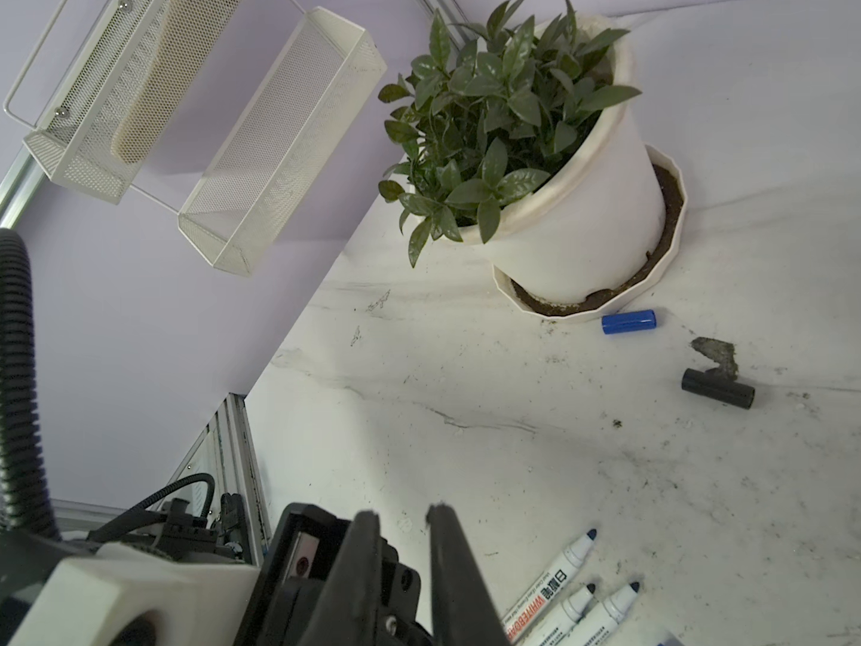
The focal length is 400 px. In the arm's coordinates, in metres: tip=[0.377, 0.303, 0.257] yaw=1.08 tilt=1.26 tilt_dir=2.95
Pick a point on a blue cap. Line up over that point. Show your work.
Blue cap: at (641, 319)
Spot straight below the gripper: (671, 596)
Offset right in the image ≈ 0.044 m (as if seen from straight overhead; perspective puts the point's pixel left of the landing spot)
Offset up in the image ≈ 0.151 m
Image right, in the arm's axes = (cos(yaw), sin(yaw)) = (cos(1.08), sin(1.08)) = (0.471, 0.882)
Image up, in the arm's axes = (-sin(yaw), cos(yaw)) = (-0.882, 0.471)
Move = offset right × image right + offset up × image up = 0.044 × (0.471, 0.882) + 0.151 × (-0.882, 0.471) = (-0.112, 0.110) m
Target = tip + move = (0.377, 0.303) + (-0.112, 0.110) = (0.265, 0.413) m
Length of the move = √((-0.112)² + 0.110²) = 0.157 m
Lined up before moving (within 0.02 m)? 0.157 ≥ 0.02, so no
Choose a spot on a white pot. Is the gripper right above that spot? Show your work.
White pot: at (577, 234)
Spot straight below the gripper: (671, 596)
Offset right in the image ≈ 0.038 m (as if seen from straight overhead; perspective puts the point's pixel left of the landing spot)
Offset up in the image ≈ 0.176 m
Image right, in the arm's axes = (cos(yaw), sin(yaw)) = (cos(1.08), sin(1.08)) = (0.471, 0.882)
Image up, in the arm's axes = (-sin(yaw), cos(yaw)) = (-0.882, 0.471)
Move = offset right × image right + offset up × image up = 0.038 × (0.471, 0.882) + 0.176 × (-0.882, 0.471) = (-0.137, 0.116) m
Target = tip + move = (0.377, 0.303) + (-0.137, 0.116) = (0.240, 0.419) m
Length of the move = √((-0.137)² + 0.116²) = 0.180 m
Lined up (within 0.02 m)? 0.180 ≥ 0.02, so no
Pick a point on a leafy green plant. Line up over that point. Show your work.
Leafy green plant: at (498, 118)
Spot straight below the gripper: (671, 596)
Offset right in the image ≈ 0.035 m (as if seen from straight overhead; perspective puts the point's pixel left of the landing spot)
Offset up in the image ≈ 0.192 m
Image right, in the arm's axes = (cos(yaw), sin(yaw)) = (cos(1.08), sin(1.08)) = (0.471, 0.882)
Image up, in the arm's axes = (-sin(yaw), cos(yaw)) = (-0.882, 0.471)
Move = offset right × image right + offset up × image up = 0.035 × (0.471, 0.882) + 0.192 × (-0.882, 0.471) = (-0.153, 0.121) m
Target = tip + move = (0.377, 0.303) + (-0.153, 0.121) = (0.224, 0.424) m
Length of the move = √((-0.153)² + 0.121²) = 0.195 m
Lined up before moving (within 0.02 m)? 0.195 ≥ 0.02, so no
